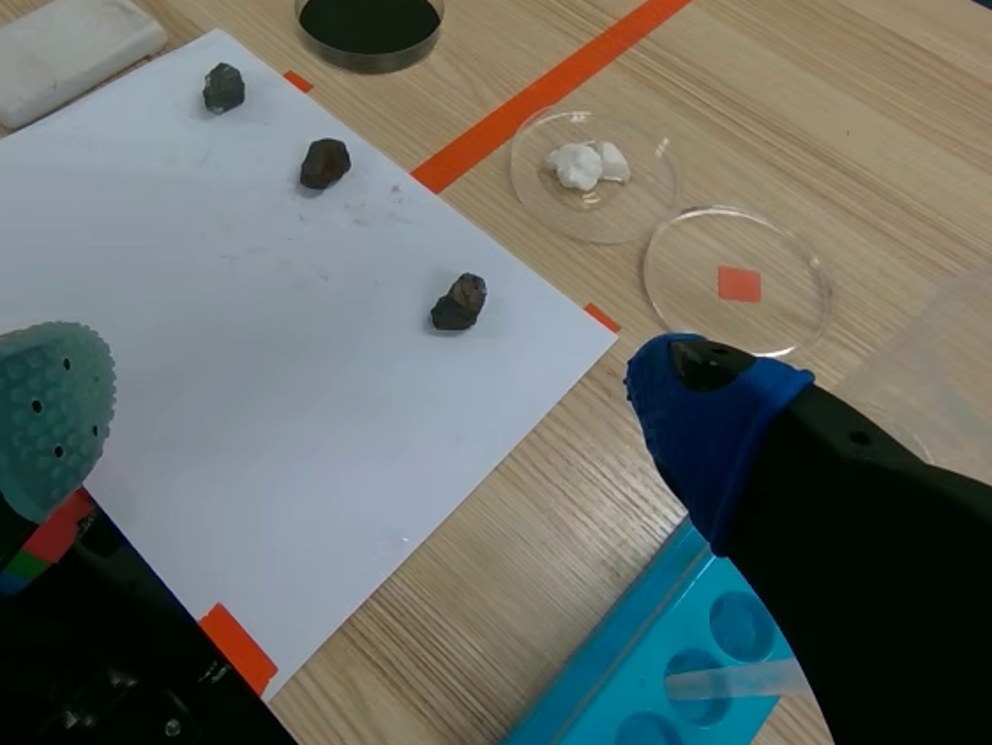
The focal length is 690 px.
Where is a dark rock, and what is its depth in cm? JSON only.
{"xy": [327, 163], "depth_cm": 34.4}
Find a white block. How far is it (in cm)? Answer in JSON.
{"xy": [25, 69], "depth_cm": 36.5}
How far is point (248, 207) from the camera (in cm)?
34.5
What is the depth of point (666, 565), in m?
0.269
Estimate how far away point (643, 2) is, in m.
0.444
